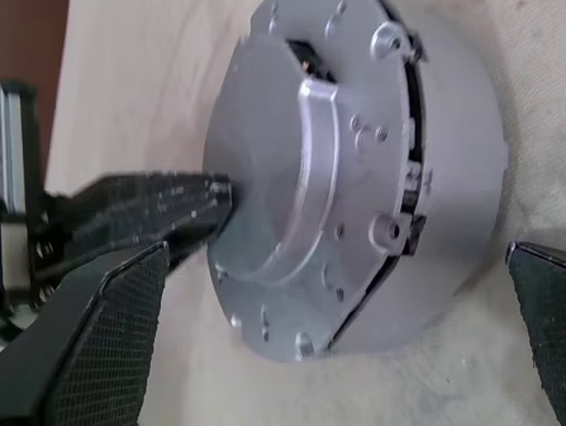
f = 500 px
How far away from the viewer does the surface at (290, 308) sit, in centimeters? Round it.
Roughly 12 cm from the viewpoint.
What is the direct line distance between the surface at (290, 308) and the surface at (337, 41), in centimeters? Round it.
About 6 cm.
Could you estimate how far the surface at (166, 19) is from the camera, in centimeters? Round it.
The depth is 28 cm.
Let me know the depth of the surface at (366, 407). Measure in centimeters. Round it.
I'd estimate 14 cm.
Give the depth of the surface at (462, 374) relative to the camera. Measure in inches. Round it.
Roughly 4 in from the viewpoint.
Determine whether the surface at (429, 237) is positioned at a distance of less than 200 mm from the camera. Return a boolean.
true
